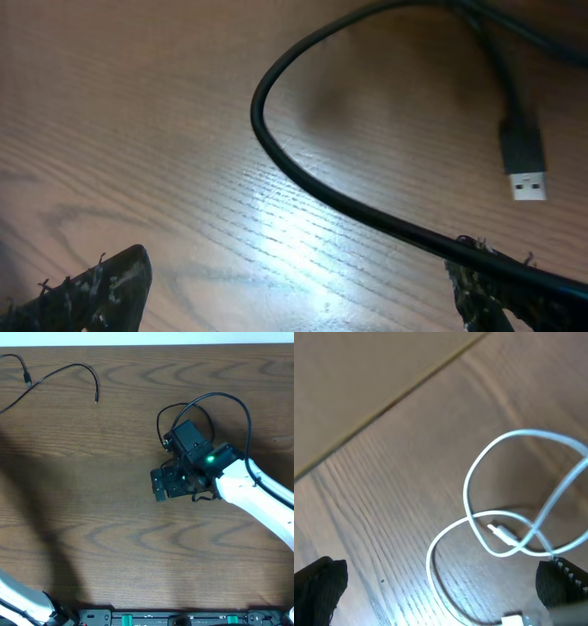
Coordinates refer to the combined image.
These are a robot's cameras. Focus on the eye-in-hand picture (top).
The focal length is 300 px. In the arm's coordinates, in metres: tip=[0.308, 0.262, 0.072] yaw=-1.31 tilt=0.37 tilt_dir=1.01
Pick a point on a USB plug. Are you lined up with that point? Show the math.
USB plug: at (527, 166)
Going straight down, the gripper lands at: (327, 203)
Gap right in the picture ≈ 0.096 m
Gap up in the picture ≈ 0.027 m
Picture right, in the arm's axes = (cos(yaw), sin(yaw)) = (cos(-1.31), sin(-1.31)) = (0.258, -0.966)
Picture up, in the arm's axes = (-sin(yaw), cos(yaw)) = (0.966, 0.258)
Move = gap right × picture right + gap up × picture up = 0.096 × (0.258, -0.966) + 0.027 × (0.966, 0.258) = (0.051, -0.086) m
Target = tip + move = (0.308, 0.262) + (0.051, -0.086) = (0.359, 0.176) m
Distance to move = √(0.051² + (-0.086)²) = 0.100 m
Lined up (within 0.02 m)? 0.100 ≥ 0.02, so no
